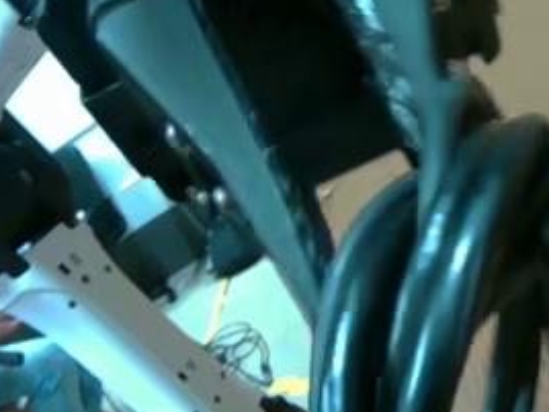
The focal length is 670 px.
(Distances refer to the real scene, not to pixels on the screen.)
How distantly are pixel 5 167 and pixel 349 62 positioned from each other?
334mm

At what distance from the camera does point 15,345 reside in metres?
1.633

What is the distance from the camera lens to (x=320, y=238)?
11.4 centimetres

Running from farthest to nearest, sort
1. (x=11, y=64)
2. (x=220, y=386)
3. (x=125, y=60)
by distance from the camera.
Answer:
1. (x=220, y=386)
2. (x=11, y=64)
3. (x=125, y=60)

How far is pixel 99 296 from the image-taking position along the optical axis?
459 millimetres

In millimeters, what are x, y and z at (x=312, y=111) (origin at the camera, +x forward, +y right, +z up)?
(165, 10, 23)

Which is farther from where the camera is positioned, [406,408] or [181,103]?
[181,103]

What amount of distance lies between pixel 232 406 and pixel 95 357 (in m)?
0.099

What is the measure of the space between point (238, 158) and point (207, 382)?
0.385 metres

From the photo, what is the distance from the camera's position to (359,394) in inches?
2.82

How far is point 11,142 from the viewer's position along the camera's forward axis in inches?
17.58

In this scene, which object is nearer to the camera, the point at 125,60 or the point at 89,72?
the point at 125,60

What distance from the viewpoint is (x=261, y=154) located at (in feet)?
0.380

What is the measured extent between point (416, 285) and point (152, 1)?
8.7 centimetres

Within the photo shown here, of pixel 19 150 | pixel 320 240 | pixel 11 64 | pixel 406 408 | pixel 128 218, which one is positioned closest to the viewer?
pixel 406 408

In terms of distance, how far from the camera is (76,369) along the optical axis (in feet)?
5.684

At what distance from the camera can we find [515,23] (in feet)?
3.013

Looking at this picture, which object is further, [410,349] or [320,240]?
[320,240]

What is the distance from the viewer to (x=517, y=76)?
94.2cm

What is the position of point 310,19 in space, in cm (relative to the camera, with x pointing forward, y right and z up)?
(15.0, 0.9, 4.2)

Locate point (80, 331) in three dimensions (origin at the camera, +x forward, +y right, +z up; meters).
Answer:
(0.458, -0.124, -0.082)

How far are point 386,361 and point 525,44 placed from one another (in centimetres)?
95.5

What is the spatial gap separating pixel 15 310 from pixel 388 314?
423 millimetres
